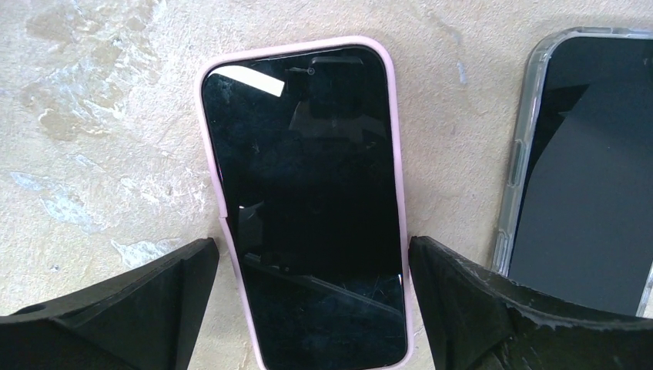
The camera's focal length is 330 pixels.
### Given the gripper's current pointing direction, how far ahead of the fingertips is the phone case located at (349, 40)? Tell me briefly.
37mm ahead.

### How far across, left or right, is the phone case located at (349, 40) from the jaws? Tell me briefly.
Estimate: 14mm right.

